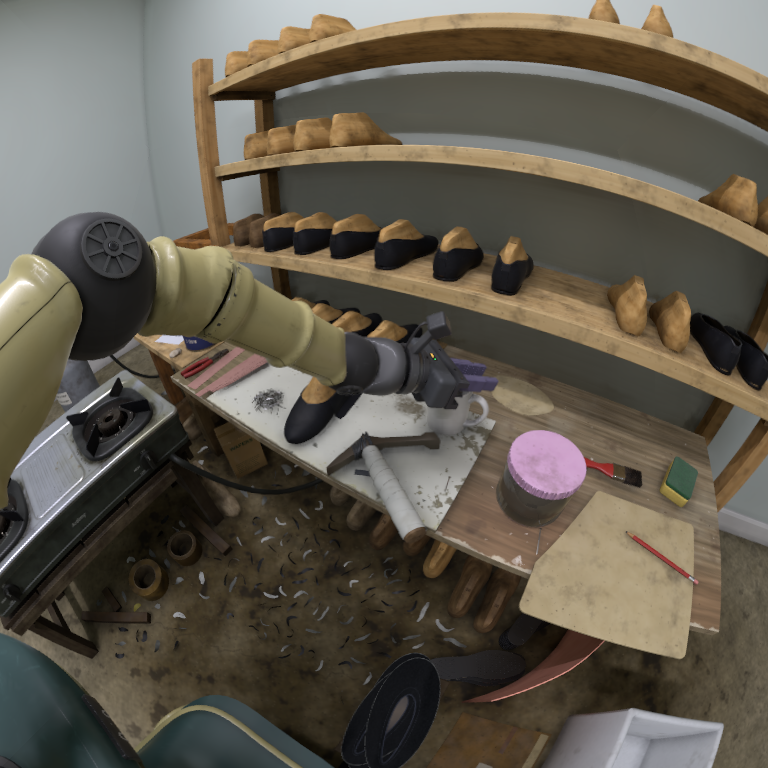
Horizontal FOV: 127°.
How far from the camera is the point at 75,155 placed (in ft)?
3.293

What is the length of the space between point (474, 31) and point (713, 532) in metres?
1.022

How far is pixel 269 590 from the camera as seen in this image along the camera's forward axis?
2.534 ft

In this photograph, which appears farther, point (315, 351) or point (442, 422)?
point (442, 422)

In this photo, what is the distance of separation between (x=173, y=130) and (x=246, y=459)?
5.455 feet

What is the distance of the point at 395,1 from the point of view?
518 millimetres

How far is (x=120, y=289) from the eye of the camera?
0.150 m

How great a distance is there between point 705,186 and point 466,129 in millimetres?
604

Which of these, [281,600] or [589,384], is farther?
[589,384]

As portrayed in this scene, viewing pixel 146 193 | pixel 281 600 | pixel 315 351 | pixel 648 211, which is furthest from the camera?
pixel 146 193

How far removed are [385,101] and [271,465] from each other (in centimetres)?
119.8

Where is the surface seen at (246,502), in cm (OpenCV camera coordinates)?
(-43.8, 37.7, 99.7)

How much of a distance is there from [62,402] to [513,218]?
5.819 ft

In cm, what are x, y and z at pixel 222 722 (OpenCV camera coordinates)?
(-26.9, 56.3, 32.9)

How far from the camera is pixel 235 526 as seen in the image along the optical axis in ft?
3.032

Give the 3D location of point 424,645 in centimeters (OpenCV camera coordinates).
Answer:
(9.8, 63.1, 66.4)

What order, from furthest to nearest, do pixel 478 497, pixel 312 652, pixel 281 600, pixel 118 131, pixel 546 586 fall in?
pixel 118 131 → pixel 281 600 → pixel 312 652 → pixel 478 497 → pixel 546 586

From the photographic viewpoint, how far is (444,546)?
808mm

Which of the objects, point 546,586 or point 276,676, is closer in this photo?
point 546,586

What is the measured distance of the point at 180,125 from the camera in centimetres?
114.9

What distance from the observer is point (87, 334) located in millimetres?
143

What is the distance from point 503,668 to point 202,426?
1.134 meters

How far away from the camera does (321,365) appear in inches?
14.19
